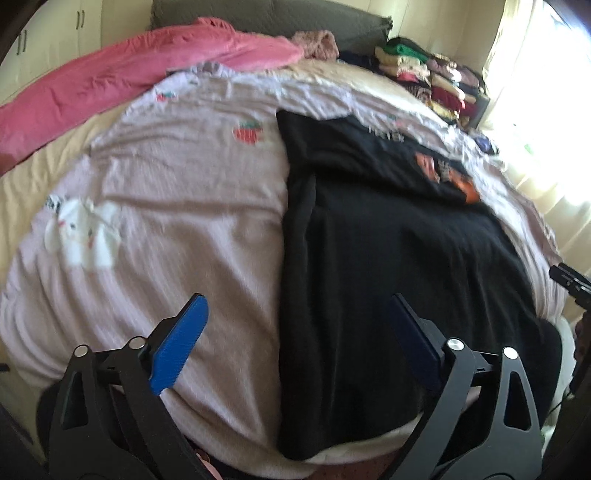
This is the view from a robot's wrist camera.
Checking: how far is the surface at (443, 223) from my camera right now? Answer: The camera is 0.249 metres from the surface at (443, 223).
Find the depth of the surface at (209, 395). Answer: I'd estimate 0.114 metres.
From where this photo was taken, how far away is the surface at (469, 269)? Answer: It's 0.208 metres away.
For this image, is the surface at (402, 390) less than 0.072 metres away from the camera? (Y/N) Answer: N
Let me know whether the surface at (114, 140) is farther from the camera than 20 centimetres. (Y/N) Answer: Y
